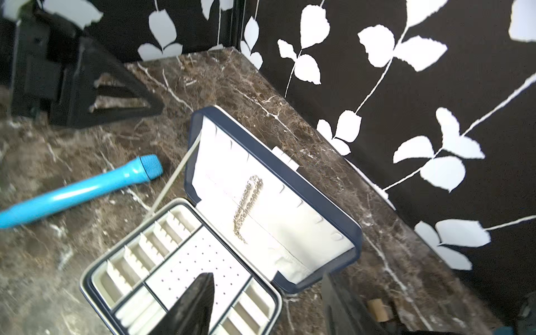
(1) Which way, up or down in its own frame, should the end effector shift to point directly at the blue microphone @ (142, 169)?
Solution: Go down.
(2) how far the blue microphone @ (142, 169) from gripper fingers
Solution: 35.4 centimetres away.
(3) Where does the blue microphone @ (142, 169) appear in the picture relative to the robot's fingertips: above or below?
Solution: In the picture, the blue microphone @ (142, 169) is above the robot's fingertips.
